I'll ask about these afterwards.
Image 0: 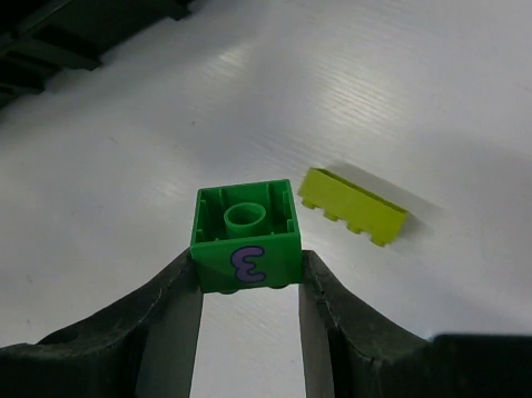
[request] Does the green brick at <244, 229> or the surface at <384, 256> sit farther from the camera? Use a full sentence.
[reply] Of the pair the green brick at <244, 229> and the surface at <384, 256>, the one farther out is the surface at <384, 256>.
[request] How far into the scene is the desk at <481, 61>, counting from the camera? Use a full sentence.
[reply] Seen from the camera, the desk at <481, 61> lies at a depth of 25.5 cm.
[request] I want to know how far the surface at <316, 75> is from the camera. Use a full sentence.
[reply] In this image, the depth of the surface at <316, 75> is roughly 29.3 cm.
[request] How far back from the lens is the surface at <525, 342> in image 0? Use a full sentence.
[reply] Seen from the camera, the surface at <525, 342> in image 0 lies at a depth of 3.3 cm.
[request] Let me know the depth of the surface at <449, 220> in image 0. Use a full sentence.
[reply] The surface at <449, 220> in image 0 has a depth from the camera of 26.4 cm.
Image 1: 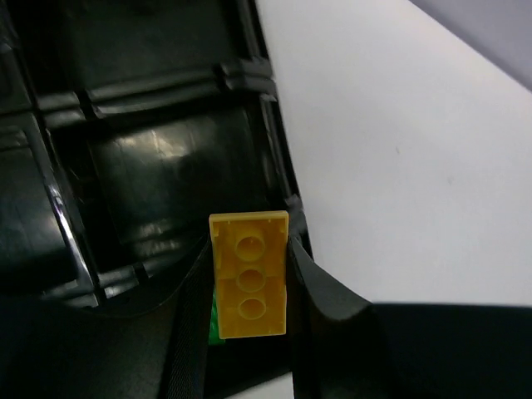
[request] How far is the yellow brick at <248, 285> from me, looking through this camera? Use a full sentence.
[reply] Relative to the camera, the yellow brick at <248, 285> sits at a depth of 14.3 cm.
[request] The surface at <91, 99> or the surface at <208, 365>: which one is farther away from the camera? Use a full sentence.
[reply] When the surface at <91, 99> and the surface at <208, 365> are compared by camera distance, the farther is the surface at <208, 365>.
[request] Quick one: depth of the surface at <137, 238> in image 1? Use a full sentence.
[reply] Measured from the camera, the surface at <137, 238> in image 1 is 29.0 cm away.
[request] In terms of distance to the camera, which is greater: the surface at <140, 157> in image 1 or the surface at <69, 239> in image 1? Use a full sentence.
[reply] Of the surface at <140, 157> in image 1 and the surface at <69, 239> in image 1, the one with the larger depth is the surface at <140, 157> in image 1.
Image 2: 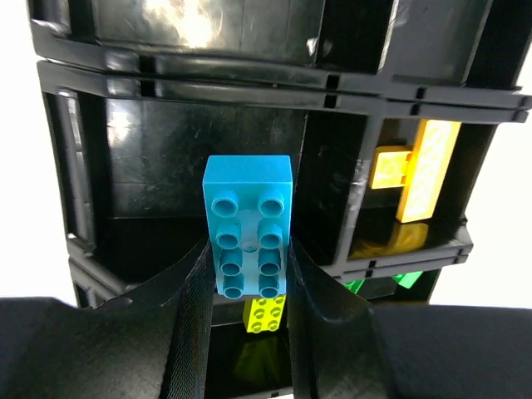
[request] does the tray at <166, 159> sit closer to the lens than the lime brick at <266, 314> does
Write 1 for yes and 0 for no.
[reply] 1
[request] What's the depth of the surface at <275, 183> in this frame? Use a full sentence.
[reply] The surface at <275, 183> appears at a camera distance of 11.3 cm.
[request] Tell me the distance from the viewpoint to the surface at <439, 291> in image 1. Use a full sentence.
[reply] From where the picture was taken, the surface at <439, 291> in image 1 is about 38.8 cm away.
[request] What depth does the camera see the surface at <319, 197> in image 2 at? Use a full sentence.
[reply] The surface at <319, 197> in image 2 is at a depth of 23.0 cm.
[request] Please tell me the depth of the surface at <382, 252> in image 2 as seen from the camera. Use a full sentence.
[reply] The camera sees the surface at <382, 252> in image 2 at a depth of 23.9 cm.
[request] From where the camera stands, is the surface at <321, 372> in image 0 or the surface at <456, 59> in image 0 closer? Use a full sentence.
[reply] The nearer to the camera, of the surface at <321, 372> in image 0 and the surface at <456, 59> in image 0, is the surface at <321, 372> in image 0.
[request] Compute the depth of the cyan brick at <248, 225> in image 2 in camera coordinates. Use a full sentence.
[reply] In camera coordinates, the cyan brick at <248, 225> in image 2 has a depth of 12.6 cm.
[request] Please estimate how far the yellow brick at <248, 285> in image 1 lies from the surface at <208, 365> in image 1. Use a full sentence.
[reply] distance from the yellow brick at <248, 285> in image 1 to the surface at <208, 365> in image 1 is roughly 19.1 cm
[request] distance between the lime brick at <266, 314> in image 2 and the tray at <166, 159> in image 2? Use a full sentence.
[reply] The tray at <166, 159> in image 2 lies at a distance from the lime brick at <266, 314> in image 2 of about 15.5 cm.
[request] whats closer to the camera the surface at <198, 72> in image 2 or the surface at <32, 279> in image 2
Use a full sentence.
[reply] For the surface at <198, 72> in image 2 versus the surface at <32, 279> in image 2, closer to the camera is the surface at <198, 72> in image 2.
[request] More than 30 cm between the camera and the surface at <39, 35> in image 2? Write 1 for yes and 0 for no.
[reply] 0
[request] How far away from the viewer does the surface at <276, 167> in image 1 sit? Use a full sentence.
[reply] As far as I can tell, the surface at <276, 167> in image 1 is 27.6 cm from the camera.
